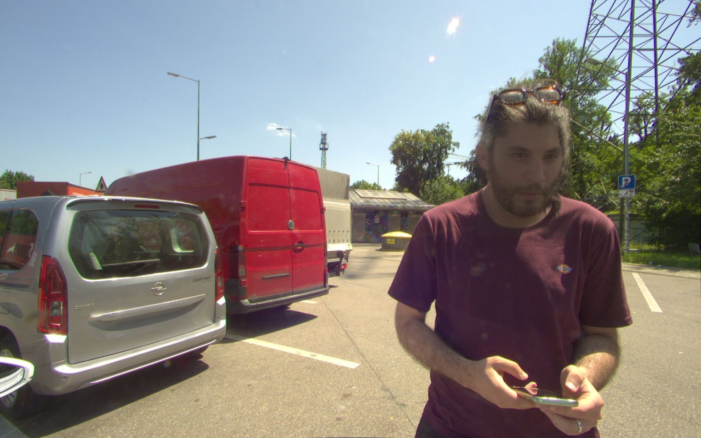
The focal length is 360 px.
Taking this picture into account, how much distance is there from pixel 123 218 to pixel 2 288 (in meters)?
0.95

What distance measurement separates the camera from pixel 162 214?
3.49 m

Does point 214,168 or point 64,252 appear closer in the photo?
point 64,252

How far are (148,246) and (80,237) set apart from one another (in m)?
0.67

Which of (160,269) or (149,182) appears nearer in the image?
(160,269)

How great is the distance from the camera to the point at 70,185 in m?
21.1

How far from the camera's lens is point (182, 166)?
19.3 ft

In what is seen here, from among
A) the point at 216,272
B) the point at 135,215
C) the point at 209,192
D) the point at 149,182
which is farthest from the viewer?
the point at 149,182

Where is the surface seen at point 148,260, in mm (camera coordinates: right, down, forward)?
(-1818, 303, 3224)

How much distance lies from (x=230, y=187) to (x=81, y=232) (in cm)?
229

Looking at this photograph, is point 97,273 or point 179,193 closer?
point 97,273

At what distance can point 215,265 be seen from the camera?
3.94 meters

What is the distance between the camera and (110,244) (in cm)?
306

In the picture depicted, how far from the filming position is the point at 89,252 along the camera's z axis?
3.02 metres

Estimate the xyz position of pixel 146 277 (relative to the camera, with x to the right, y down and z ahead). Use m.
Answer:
(-1.82, 0.45, 3.19)

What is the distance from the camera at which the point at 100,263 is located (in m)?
3.18

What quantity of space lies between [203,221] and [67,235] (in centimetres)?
125

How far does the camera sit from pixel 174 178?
5.97 metres

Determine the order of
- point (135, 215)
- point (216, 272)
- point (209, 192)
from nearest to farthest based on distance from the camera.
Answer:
point (135, 215) < point (216, 272) < point (209, 192)

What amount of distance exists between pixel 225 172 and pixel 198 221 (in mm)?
1468

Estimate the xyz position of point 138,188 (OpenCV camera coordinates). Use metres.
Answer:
(-3.95, -0.66, 6.68)

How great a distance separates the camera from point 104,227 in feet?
9.84

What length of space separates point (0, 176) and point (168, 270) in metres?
83.2
